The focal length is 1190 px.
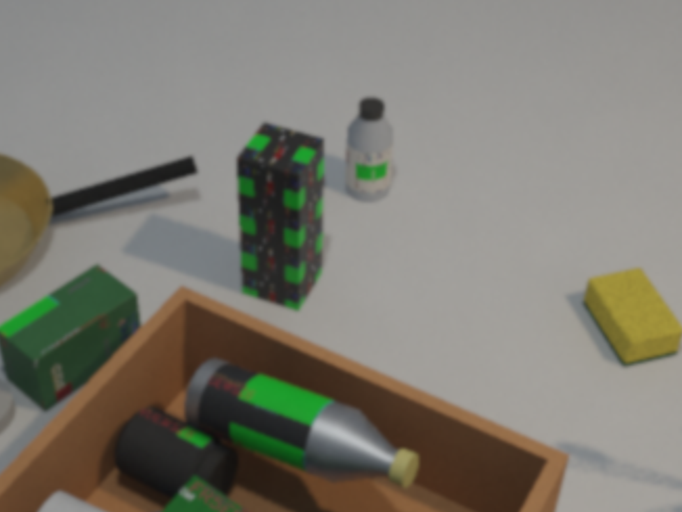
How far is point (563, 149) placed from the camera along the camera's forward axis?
1514 millimetres

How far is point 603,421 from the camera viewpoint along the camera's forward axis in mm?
1194

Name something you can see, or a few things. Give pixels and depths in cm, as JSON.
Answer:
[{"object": "box", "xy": [281, 214], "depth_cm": 120.6}]

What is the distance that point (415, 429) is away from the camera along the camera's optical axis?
1077 millimetres

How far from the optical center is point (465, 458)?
1.07 meters

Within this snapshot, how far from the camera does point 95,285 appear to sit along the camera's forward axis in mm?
1208

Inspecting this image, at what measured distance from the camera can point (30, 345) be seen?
114.6 cm

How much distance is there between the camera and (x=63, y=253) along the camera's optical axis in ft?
4.43

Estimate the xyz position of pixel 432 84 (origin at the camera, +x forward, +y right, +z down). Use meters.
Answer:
(1.611, 0.123, -0.232)

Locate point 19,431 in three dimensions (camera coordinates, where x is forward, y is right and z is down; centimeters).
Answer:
(116.7, -31.3, 17.1)

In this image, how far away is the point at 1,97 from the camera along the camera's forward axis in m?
1.56
